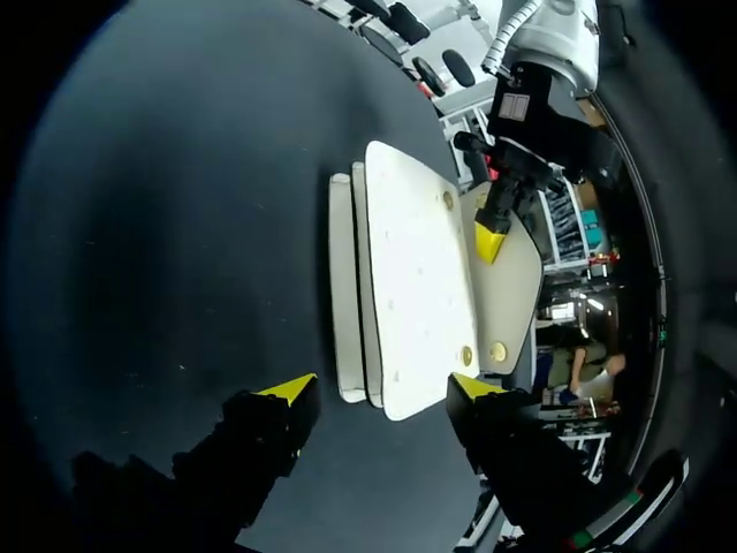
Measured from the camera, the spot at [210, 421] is 10 cm away.
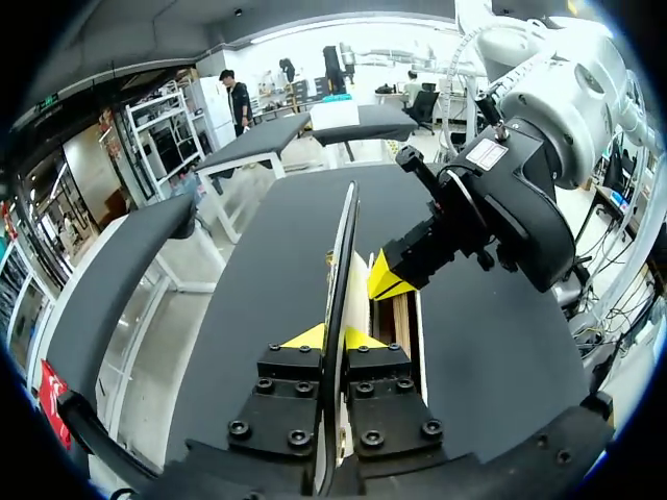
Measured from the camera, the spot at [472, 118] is 151 cm away.
